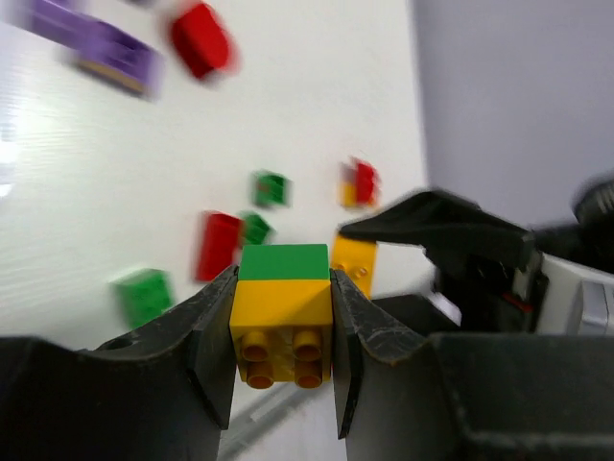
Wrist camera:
Q: At a constant speed, which of the red lego near (223, 228) or the green brick near (263, 261) would the camera reach sooner if heading straight for it?
A: the green brick
Q: Would the red lego near (223, 228) need a longer hook than the green brick near (263, 261) to pull it in to the camera?
A: yes
